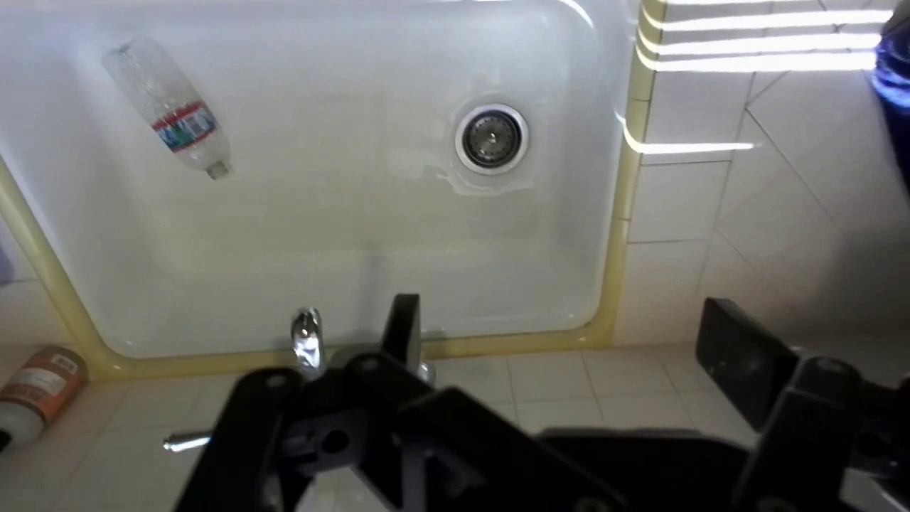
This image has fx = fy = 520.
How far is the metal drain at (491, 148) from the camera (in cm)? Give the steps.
True size ≈ 10.4 cm
Edge pixels: (491, 104), (491, 175)
Size in pixels = 175 − 104 = 71 px
Depth = focal length × true size ÷ size in pixels = 520 × 10.4 ÷ 71 = 76.2 cm
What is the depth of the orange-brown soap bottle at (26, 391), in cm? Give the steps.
True size ≈ 7.2 cm
Edge pixels: (11, 377), (54, 416)
Size in pixels = √((54 − 11)² + (416 − 377)²) = 58 px
Depth = focal length × true size ÷ size in pixels = 520 × 7.2 ÷ 58 = 64.6 cm
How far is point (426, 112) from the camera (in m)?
0.727
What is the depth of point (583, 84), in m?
0.665
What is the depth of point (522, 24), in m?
0.661
